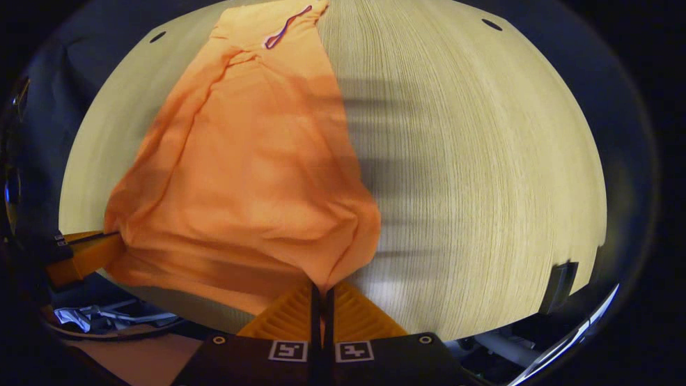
Work out how far the spot at pixel (142, 126) is from the camera's viewpoint. Approx. 20.8 centimetres.
Compute the norm of the vector from the spot at pixel (142, 126) to the spot at pixel (228, 151). Approx. 19.2 centimetres.
Estimate the camera's range to the spot at pixel (352, 203). Approx. 17.0 centimetres.
Is the spot at pixel (459, 182) less than 36 centimetres from the camera? Yes.
What's the spatial distance between the spot at pixel (331, 189) and the spot at pixel (352, 203)? Approx. 2.1 centimetres.
The spot at pixel (331, 189) closer than the spot at pixel (216, 63)? Yes.
need distance the spot at pixel (231, 153) to the spot at pixel (459, 182) Approx. 21.0 centimetres.
